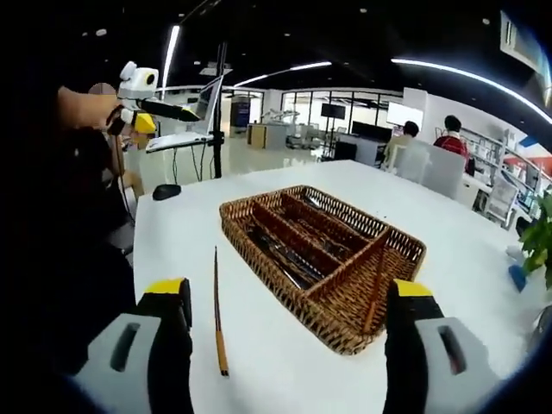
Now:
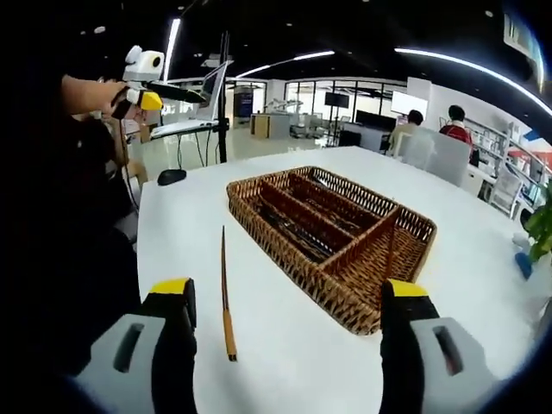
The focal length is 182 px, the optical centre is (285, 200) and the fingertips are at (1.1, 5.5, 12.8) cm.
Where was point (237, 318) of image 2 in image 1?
[228, 337]
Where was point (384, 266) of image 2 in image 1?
[371, 288]
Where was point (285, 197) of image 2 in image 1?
[276, 219]
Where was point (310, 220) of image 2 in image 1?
[299, 243]
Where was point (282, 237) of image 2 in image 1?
[271, 263]
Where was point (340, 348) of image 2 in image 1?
[325, 366]
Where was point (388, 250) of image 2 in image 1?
[376, 272]
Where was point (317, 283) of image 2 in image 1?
[303, 307]
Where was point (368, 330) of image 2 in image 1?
[352, 351]
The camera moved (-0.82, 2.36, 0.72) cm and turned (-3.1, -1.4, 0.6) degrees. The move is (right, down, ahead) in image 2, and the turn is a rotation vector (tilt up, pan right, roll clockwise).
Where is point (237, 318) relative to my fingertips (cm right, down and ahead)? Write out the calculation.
Match in image 1: (228, 337)
Lens distortion: too large to triangulate
Estimated depth ≈ 16.9 cm
Right of the camera ≈ -5.4 cm
Down from the camera ≈ 13.3 cm
Offset = (right, down, depth) - fingertips = (-5.4, 13.3, 16.9) - (1.1, 5.5, 12.8) = (-6.5, 7.8, 4.1) cm
Is that point where the fingertips would close? no
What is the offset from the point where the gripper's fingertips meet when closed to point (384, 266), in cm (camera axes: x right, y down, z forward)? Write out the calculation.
Match in image 1: (371, 288)
Lens distortion: too large to triangulate
Estimated depth ≈ 23.7 cm
Right of the camera ≈ 15.2 cm
Down from the camera ≈ 10.0 cm
Offset = (right, down, depth) - fingertips = (15.2, 10.0, 23.7) - (1.1, 5.5, 12.8) = (14.1, 4.5, 10.9) cm
Is that point where the fingertips would close? no
